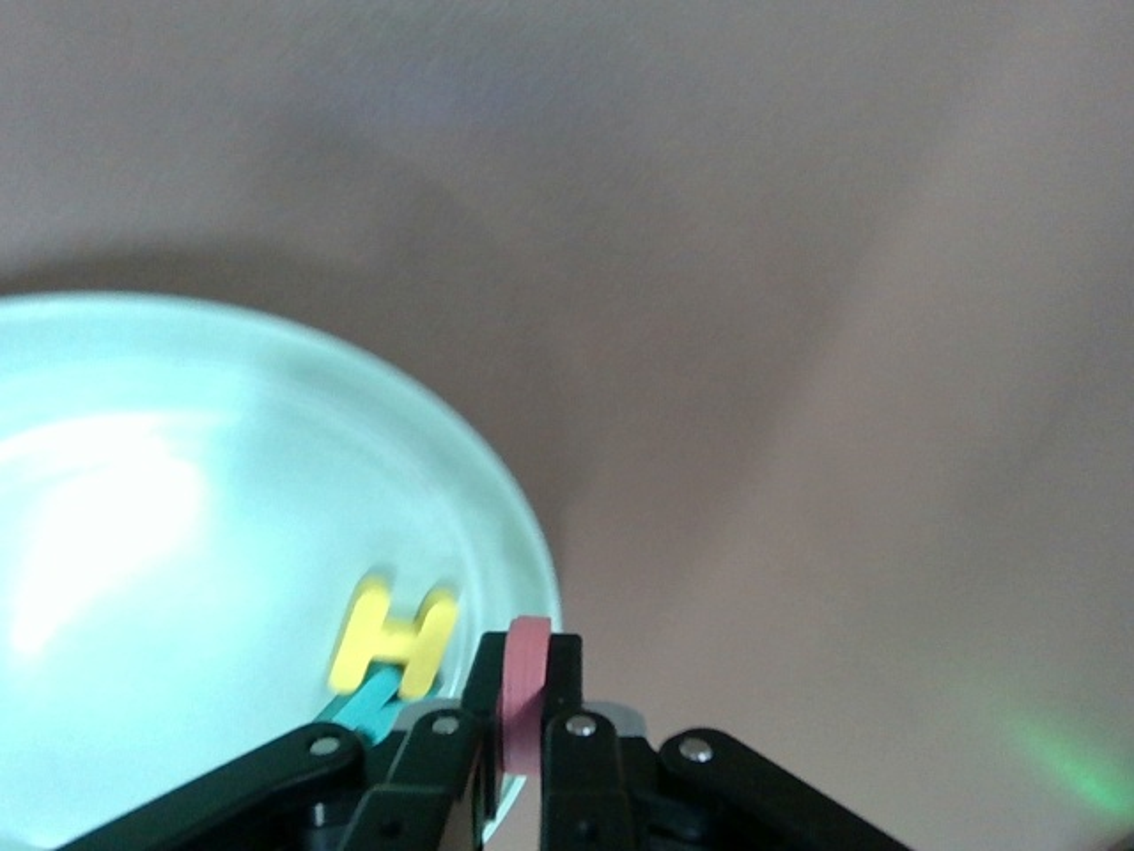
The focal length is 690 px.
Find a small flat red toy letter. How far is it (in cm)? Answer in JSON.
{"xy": [525, 695], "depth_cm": 12.8}
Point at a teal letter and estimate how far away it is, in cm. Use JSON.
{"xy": [369, 710], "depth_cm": 19.3}
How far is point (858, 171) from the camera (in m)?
0.218
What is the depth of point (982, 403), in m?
0.268
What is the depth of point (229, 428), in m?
0.170
